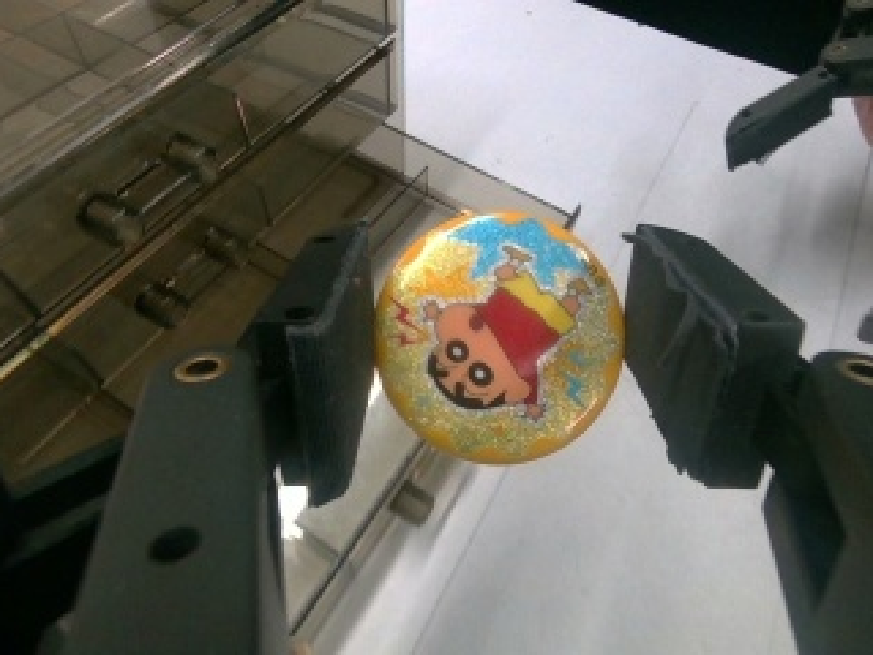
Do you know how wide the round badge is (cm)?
approx. 3.9 cm
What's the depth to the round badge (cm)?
approx. 9.3 cm
